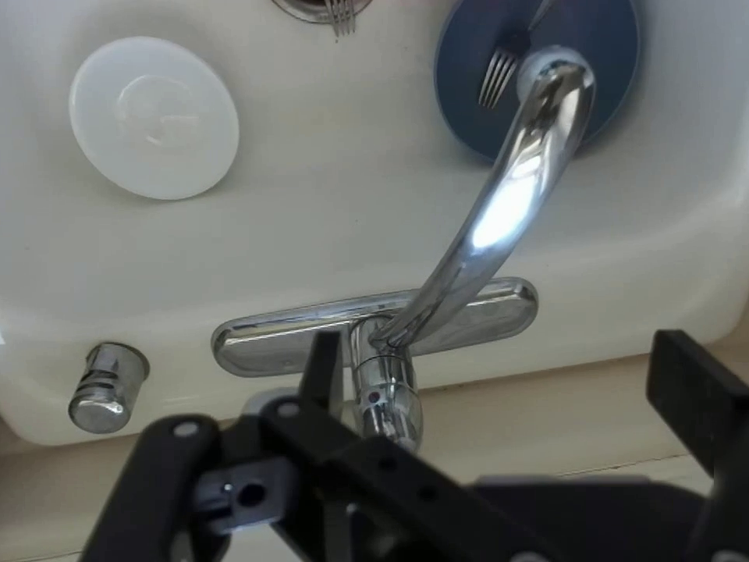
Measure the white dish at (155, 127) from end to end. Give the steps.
Actual span ≈ 13.5 cm
Edges: (100, 171), (207, 64)
Apparent span = √((207 - 100)² + (171 - 64)²) = 151 px
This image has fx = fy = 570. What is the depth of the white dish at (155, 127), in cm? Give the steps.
Distance = focal length × actual span / apparent span = 570 × 13.5 / 151 = 51.0 cm
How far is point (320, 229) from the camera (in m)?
0.49
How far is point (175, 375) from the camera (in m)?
0.46
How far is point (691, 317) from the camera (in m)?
0.48
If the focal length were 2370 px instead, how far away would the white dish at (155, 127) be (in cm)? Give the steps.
Distance = focal length × actual span / apparent span = 2370 × 13.5 / 151 = 211.9 cm
